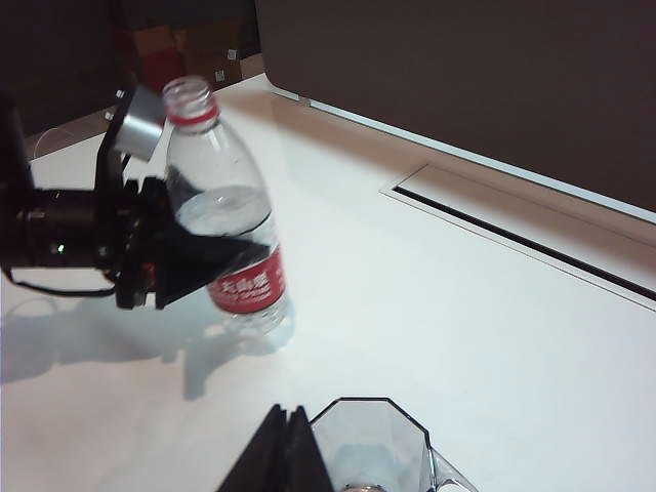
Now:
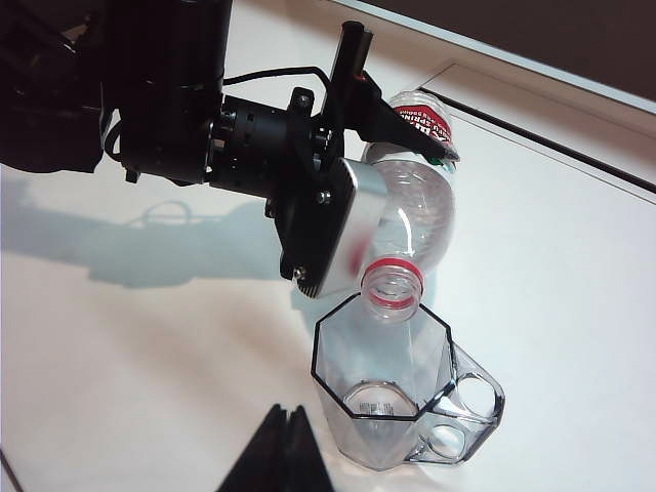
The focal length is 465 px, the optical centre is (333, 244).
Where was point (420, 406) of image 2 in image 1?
out of view
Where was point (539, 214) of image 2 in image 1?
[513, 308]
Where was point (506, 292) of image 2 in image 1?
[486, 387]
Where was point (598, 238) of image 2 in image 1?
[569, 330]
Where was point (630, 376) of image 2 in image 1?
[609, 471]
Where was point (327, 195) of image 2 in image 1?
moved
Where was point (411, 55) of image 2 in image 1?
[389, 158]
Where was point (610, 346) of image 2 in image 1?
[587, 441]
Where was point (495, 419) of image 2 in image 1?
out of view
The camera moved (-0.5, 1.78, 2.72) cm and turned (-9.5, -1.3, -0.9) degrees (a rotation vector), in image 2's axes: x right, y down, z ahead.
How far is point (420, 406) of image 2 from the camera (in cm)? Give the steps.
In image 1: out of view, so can't triangulate
Depth ~ 33.0 cm
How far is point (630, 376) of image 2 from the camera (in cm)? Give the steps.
In image 1: (609, 471)
Lens distortion: small
With the camera's turn undone = (609, 471) rotated by (9.5, 1.3, 0.9) degrees = (602, 388)
Disparity in x = 602 - 630 = -28 px
Pixels from centre = 602 - 333 = 269 px
Depth = (focal length * move right - pixels from centre * move ahead) / disparity = (465 * (-0.5) - 269 * 2.72) / (-28) = (-232.5 - 731.68) / (-28) = -964.18 / (-28) = 34.4 cm
